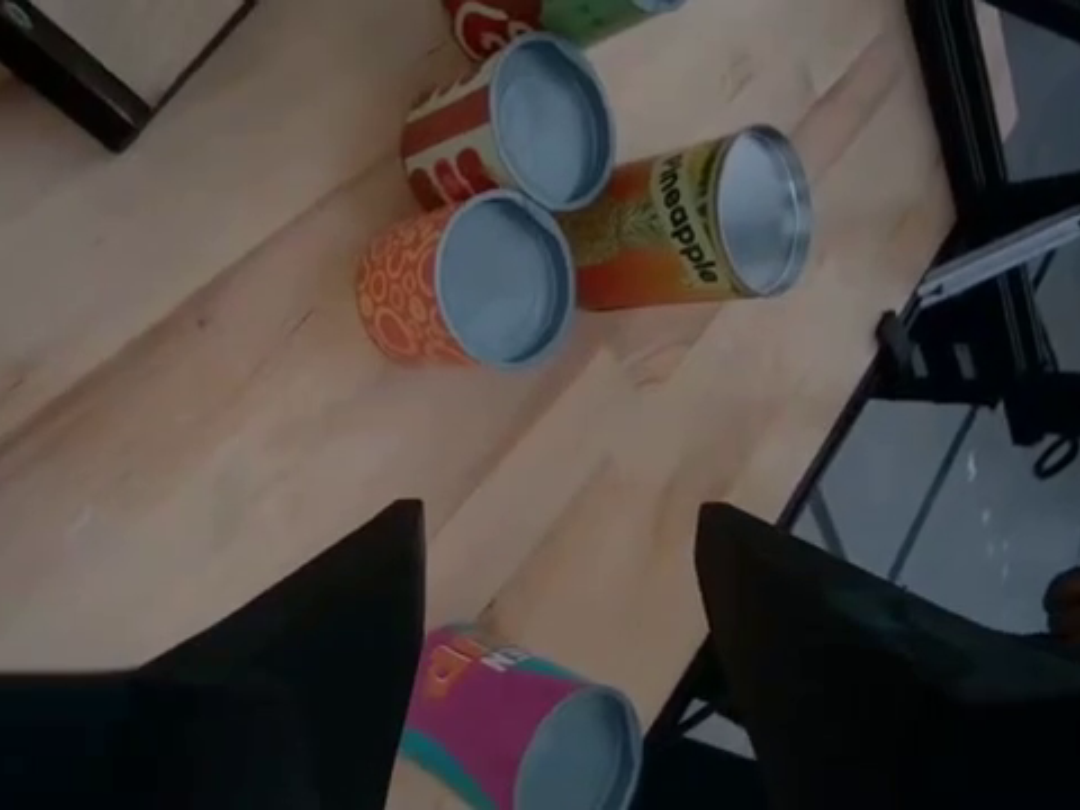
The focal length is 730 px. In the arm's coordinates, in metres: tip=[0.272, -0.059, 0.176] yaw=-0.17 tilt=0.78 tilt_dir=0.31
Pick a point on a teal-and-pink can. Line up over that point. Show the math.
Teal-and-pink can: pixel (523, 732)
Going straight down, the gripper lands at: (180, 463)
Offset right in the picture: about 0.088 m
Offset up in the picture: about -0.093 m
Picture right, in the arm's axes = (cos(yaw), sin(yaw)) = (cos(-0.17), sin(-0.17)) = (0.986, -0.169)
Picture up, in the arm's axes = (-sin(yaw), cos(yaw)) = (0.169, 0.986)
Move = offset right * picture right + offset up * picture up = 0.088 * (0.986, -0.169) + (-0.093) * (0.169, 0.986) = (0.071, -0.107) m
New position = tip + move = (0.272, -0.059) + (0.071, -0.107) = (0.343, -0.166) m
Length of the move = sqrt(0.071^2 + (-0.107)^2) = 0.128 m
Lined up to begin with (within 0.02 m)? 0.128 >= 0.02, so no
